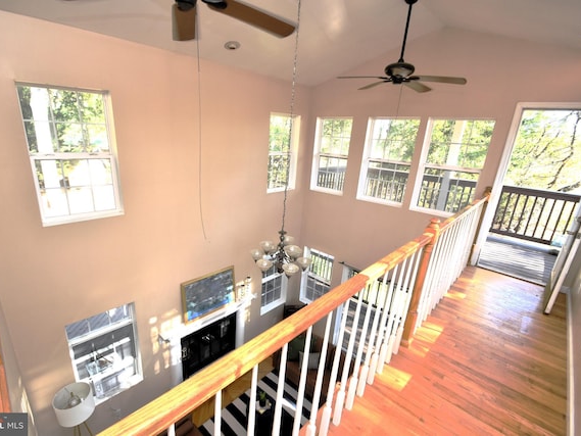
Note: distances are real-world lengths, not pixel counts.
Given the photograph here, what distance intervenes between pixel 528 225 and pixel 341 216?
3.72 meters

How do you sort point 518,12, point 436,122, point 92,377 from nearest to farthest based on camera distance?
point 518,12
point 92,377
point 436,122

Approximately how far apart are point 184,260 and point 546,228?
677 cm

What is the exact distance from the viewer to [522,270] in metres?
4.61

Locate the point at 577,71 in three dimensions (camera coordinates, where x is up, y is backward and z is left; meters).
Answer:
(1.72, -3.43, -3.37)

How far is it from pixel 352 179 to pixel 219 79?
298 centimetres

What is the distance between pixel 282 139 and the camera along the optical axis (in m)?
5.61

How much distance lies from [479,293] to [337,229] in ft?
9.74

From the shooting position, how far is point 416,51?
178 inches

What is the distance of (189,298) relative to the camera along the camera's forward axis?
4608mm

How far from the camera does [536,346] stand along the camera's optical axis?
258 centimetres

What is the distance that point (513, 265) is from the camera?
4.76 metres

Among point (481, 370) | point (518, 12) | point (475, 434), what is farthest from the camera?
point (518, 12)

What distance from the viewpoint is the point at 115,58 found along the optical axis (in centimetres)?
313

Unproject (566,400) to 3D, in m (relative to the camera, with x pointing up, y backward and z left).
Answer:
(-1.28, -2.04, -1.93)

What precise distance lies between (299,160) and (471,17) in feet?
11.2

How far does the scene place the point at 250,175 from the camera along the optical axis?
506cm

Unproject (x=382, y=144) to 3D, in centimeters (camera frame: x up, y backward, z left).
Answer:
(135, -526, -168)

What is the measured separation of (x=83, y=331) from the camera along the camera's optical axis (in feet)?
12.0

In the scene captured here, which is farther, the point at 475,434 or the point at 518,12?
the point at 518,12

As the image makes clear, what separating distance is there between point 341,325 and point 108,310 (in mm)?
3785

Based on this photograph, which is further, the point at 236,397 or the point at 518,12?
the point at 236,397

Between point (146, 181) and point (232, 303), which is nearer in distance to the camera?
point (146, 181)
